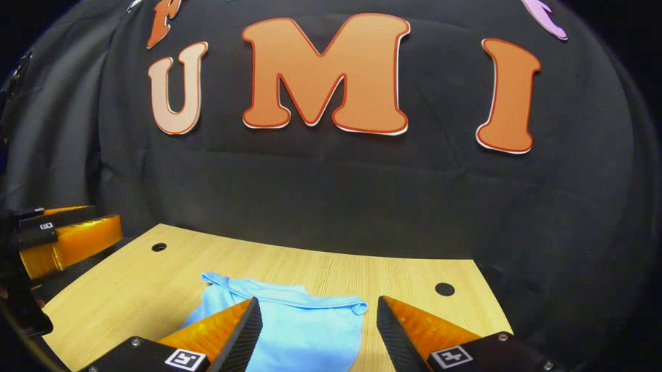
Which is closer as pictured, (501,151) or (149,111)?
(501,151)

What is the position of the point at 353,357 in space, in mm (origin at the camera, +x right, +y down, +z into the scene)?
(43, 304, 274)

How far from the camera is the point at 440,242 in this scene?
0.522 metres

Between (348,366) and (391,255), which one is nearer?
(348,366)

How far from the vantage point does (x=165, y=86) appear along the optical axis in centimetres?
49.8

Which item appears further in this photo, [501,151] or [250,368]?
[501,151]

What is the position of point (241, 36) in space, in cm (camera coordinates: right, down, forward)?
(-20.0, -40.8, 41.5)

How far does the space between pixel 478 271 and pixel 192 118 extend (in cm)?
87.4

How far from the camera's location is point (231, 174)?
0.555 meters

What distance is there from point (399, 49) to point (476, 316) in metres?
0.616

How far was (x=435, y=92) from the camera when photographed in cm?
38.7

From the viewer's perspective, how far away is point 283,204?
22.05 inches

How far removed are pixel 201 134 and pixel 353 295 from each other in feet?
1.871

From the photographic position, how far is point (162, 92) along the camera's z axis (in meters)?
0.505

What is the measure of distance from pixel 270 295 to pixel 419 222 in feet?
1.236

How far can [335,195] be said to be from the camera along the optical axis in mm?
523

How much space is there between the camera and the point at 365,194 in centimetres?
50.5
